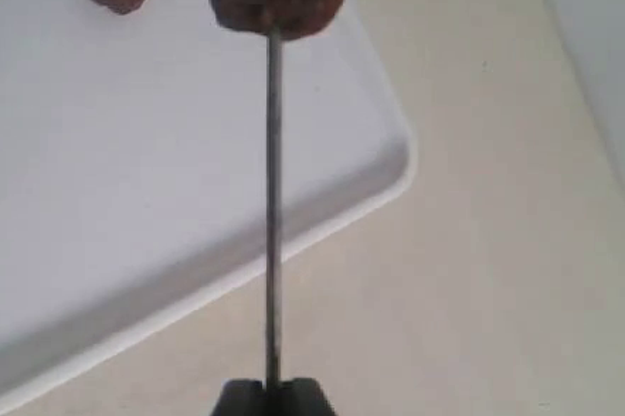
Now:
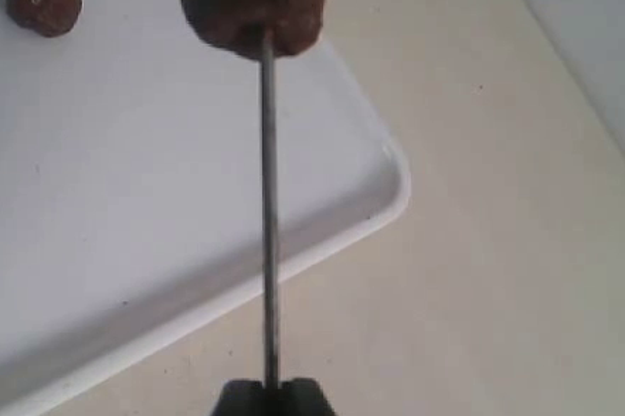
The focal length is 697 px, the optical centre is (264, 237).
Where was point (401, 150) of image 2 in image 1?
[413, 129]
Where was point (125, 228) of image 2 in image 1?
[178, 195]
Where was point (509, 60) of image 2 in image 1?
[515, 37]
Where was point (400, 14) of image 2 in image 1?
out of view
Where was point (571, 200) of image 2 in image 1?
[553, 176]
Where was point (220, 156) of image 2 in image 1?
[258, 129]
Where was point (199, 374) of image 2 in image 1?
[234, 324]
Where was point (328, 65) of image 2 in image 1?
[356, 42]
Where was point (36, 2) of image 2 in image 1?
out of view
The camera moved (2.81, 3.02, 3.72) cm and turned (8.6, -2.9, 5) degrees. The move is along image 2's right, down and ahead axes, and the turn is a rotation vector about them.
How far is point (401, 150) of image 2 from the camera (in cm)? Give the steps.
Same point in image 1: (413, 129)
Lens distortion: small
Without the rotation = (413, 129) rotated by (-8.6, 2.9, -5) degrees = (443, 220)
Disparity in y = 220 − 150 = 70 px
Pixels from centre = 220 − 237 = -17 px
Depth = (focal length × move down − pixels from centre × move ahead) ÷ disparity = (697 × 3.02 − (-17) × 3.72) ÷ 70 = (2104.94 − (-63.24)) ÷ 70 = 2168.18 ÷ 70 = 31.0 cm
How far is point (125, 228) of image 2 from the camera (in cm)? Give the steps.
Same point in image 1: (178, 195)
Lens distortion: small
Without the rotation = (178, 195) rotated by (-8.6, 2.9, -5) degrees = (215, 306)
Disparity in x = 215 − 125 = 90 px
Pixels from centre = 215 − 264 = -49 px
Depth = (focal length × move right − pixels from centre × move ahead) ÷ disparity = (697 × 2.81 − (-49) × 3.72) ÷ 90 = (1958.57 − (-182.28)) ÷ 90 = 2140.85 ÷ 90 = 23.8 cm
